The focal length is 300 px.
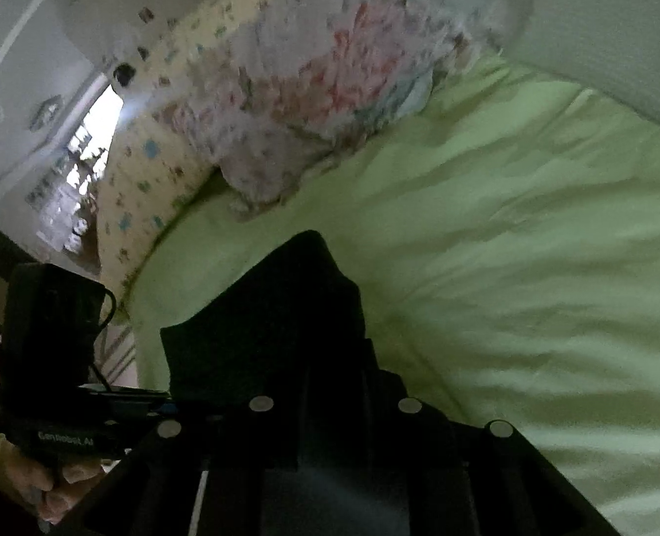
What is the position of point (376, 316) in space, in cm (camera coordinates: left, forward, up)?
(-3.3, 21.4, -3.5)

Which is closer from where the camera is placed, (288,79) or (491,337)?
(491,337)

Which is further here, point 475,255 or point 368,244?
point 368,244

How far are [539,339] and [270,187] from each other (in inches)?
12.67

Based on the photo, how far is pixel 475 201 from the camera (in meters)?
0.205

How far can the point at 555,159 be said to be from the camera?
0.171 metres

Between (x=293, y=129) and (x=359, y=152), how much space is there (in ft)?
0.263

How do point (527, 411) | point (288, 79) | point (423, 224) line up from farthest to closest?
point (288, 79) → point (423, 224) → point (527, 411)

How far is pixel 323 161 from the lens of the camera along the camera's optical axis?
1.125 ft

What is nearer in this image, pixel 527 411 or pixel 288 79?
pixel 527 411

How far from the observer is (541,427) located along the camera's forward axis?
118 millimetres

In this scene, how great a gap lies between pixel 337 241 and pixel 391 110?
0.564ft

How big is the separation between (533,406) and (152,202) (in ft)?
1.636

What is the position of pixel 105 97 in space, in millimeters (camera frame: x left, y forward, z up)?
(2495, 2223, 1877)

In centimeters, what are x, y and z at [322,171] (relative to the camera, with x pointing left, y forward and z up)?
(0.8, 33.4, 11.0)

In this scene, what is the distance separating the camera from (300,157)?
1.105 ft

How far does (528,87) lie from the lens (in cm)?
20.0

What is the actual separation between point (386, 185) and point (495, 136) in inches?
4.36

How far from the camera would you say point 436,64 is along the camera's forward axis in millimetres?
267

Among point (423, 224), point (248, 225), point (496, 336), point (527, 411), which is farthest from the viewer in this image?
point (248, 225)

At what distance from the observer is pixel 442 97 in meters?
0.270

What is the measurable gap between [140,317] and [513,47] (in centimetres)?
60.6

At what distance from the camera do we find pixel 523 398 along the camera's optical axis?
0.132m
